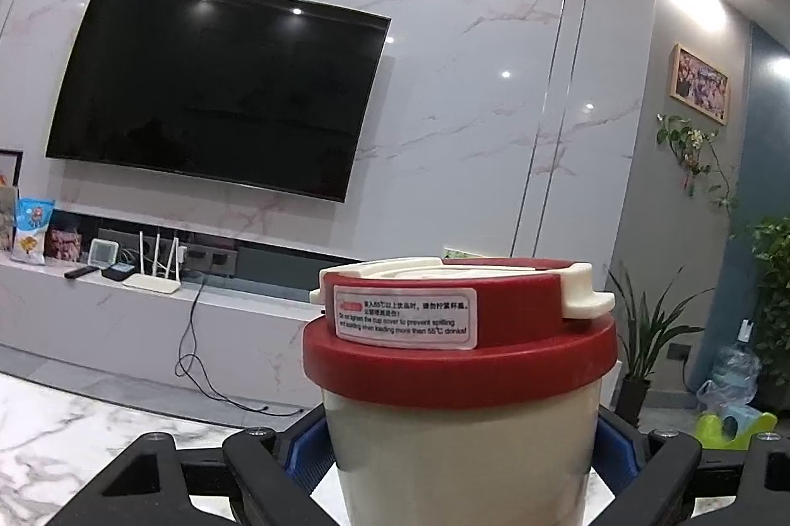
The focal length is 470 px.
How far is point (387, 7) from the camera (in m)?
1.613
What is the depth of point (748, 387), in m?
2.222
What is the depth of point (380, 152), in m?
1.738
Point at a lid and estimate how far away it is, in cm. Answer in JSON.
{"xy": [453, 333], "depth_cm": 9.2}
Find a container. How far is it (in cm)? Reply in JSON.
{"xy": [457, 373], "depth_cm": 8.8}
